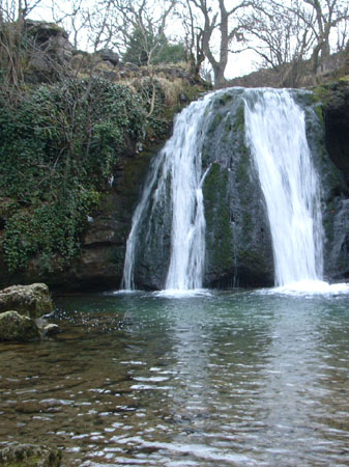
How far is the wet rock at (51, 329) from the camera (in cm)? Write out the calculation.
Opposite edges: (42, 329), (61, 329)
Actual span ~ 26.4 cm
Span in the image = 61 - 42 = 19 px
Focal length ~ 480 px
Distance from the camera = focal length * actual span / span in the image = 480 * 26.4 / 19 = 666.9 cm
